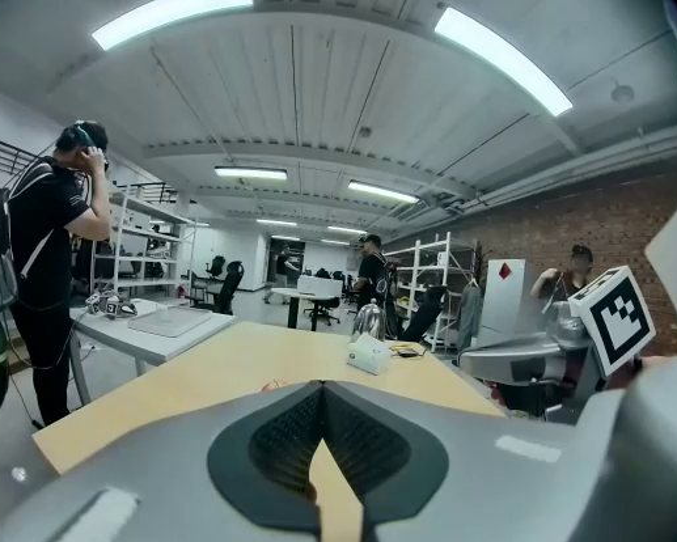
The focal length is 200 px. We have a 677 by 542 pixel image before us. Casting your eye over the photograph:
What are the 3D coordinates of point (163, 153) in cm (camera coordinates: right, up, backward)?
(-267.9, 192.9, -219.4)

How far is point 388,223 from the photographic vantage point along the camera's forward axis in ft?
16.953

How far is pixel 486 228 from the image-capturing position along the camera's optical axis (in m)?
2.974

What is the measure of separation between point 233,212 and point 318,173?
280.4cm

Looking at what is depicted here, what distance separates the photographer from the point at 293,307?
2.723 metres

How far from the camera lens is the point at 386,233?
5.375 m

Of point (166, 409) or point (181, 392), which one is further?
point (181, 392)

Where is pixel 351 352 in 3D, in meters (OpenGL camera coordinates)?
(0.051, -0.295, -0.678)

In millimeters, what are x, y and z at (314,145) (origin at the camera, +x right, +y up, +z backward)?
(-307, 1800, -2597)

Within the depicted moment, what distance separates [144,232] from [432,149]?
4.252 meters

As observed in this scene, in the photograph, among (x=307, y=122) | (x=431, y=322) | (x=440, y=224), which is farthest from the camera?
(x=440, y=224)

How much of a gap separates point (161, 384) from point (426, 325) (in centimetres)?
170.7

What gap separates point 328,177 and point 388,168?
121.3 cm

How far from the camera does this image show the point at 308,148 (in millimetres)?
2597

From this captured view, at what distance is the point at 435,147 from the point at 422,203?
1.485 meters

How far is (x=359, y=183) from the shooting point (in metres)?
2.966

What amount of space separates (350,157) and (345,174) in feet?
2.262

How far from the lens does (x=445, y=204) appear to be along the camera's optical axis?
3.464 meters

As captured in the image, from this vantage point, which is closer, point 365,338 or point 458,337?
point 365,338

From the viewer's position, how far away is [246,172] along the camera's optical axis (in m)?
2.683

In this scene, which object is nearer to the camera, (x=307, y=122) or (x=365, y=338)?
(x=365, y=338)

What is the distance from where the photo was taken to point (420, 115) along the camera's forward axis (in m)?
1.836

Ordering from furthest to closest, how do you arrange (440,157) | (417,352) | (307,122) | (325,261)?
(325,261), (440,157), (307,122), (417,352)
